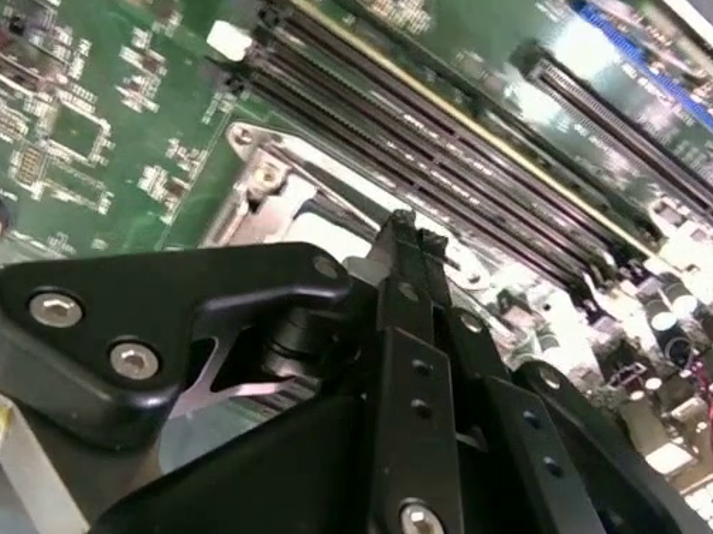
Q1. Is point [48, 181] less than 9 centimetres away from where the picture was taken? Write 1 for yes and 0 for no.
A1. 0

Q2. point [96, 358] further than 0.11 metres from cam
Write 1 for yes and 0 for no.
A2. 0

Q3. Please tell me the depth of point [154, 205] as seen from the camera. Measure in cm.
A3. 19.4 centimetres

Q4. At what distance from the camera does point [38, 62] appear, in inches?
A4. 6.5 inches

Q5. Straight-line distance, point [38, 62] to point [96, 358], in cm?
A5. 13.3 centimetres

